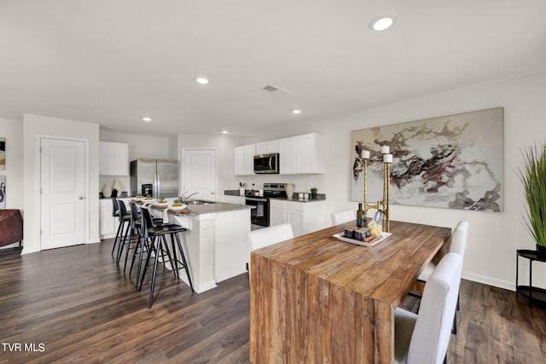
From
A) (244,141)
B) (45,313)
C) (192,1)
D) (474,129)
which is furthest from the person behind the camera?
(244,141)

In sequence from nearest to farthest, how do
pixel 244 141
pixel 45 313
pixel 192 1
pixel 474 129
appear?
pixel 192 1, pixel 45 313, pixel 474 129, pixel 244 141

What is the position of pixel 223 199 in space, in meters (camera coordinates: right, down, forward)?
(-1.30, 0.44, 6.02)

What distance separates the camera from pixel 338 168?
4.16m

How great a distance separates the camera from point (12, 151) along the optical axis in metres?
4.36

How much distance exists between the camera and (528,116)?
99.0 inches

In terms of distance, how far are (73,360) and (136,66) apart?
2.49m

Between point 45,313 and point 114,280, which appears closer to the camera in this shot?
point 45,313

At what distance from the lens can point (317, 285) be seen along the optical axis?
1.15 m

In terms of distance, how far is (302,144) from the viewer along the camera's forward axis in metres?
4.41

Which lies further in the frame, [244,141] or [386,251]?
[244,141]

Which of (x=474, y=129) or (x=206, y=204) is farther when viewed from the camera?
(x=206, y=204)

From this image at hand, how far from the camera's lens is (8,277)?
296 centimetres

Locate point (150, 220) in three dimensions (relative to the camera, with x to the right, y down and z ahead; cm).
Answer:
(-138, 43, 260)

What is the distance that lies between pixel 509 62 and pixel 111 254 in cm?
579

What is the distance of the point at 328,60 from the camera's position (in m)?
2.19

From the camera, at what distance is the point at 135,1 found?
1.46m

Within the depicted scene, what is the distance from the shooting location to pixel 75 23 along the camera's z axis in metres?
1.66

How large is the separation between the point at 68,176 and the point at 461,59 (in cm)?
610

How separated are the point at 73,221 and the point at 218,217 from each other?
3.44 m

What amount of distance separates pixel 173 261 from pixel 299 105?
2.90 metres

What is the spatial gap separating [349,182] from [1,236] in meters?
5.91

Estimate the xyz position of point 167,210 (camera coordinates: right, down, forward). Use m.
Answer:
(-1.30, 0.35, 2.87)
